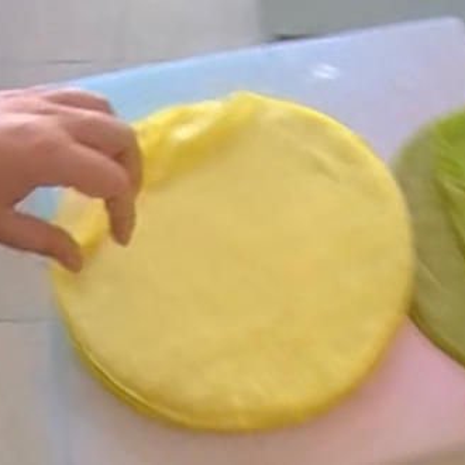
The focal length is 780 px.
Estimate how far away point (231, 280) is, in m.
0.461
